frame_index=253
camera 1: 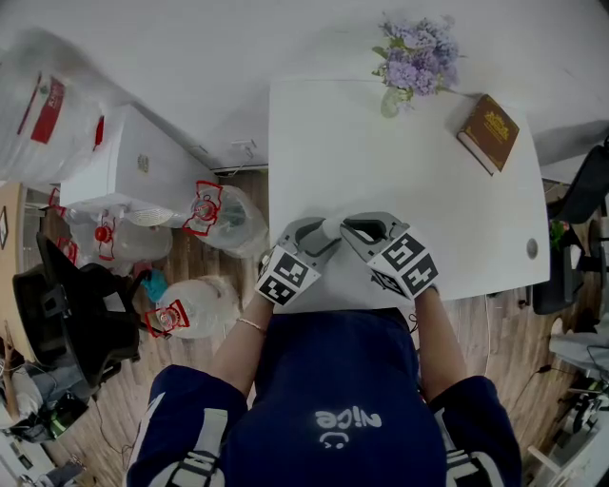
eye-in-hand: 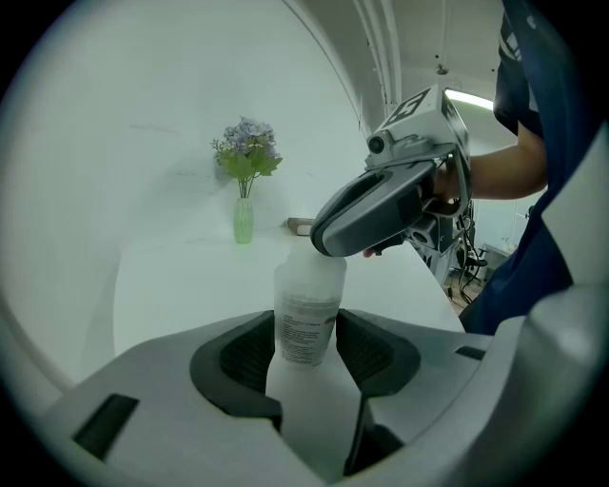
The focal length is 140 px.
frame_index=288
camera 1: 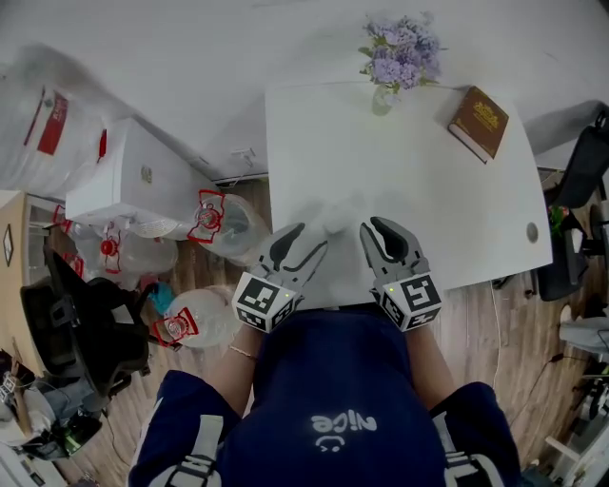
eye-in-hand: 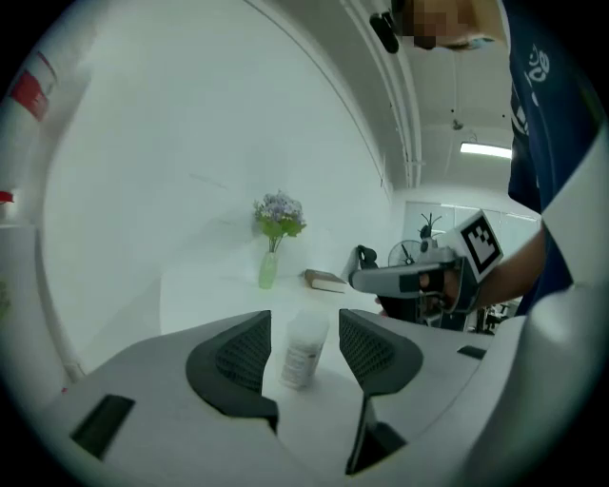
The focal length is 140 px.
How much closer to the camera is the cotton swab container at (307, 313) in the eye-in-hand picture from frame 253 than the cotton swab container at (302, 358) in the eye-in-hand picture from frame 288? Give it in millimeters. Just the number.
54
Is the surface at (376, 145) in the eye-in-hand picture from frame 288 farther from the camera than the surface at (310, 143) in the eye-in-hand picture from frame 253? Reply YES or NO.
YES
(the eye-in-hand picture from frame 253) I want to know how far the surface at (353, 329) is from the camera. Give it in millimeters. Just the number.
73
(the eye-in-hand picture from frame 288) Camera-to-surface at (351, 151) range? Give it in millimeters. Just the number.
1143
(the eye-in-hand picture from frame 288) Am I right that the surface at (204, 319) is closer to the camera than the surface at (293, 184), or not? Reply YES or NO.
YES
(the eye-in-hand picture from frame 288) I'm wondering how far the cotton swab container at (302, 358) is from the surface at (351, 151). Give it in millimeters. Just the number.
1455
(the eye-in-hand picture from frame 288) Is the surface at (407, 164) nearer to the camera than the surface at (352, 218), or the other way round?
surface at (352, 218)
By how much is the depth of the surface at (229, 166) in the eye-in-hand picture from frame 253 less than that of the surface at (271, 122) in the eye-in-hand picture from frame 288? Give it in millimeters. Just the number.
227
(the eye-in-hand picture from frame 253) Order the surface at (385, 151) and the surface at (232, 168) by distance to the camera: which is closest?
surface at (385, 151)
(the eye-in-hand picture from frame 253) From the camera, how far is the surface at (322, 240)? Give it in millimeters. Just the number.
93
